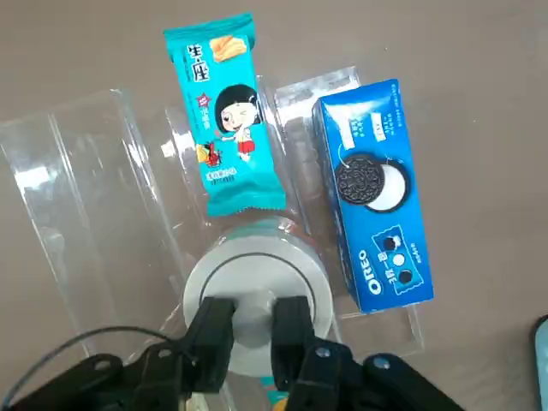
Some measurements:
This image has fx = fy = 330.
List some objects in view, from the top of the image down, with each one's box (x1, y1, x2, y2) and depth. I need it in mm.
1. teal snack packet: [164, 14, 286, 216], 202 mm
2. clear plastic tray: [0, 68, 422, 411], 339 mm
3. blue Oreo box: [313, 80, 434, 313], 250 mm
4. light blue object: [260, 377, 288, 406], 233 mm

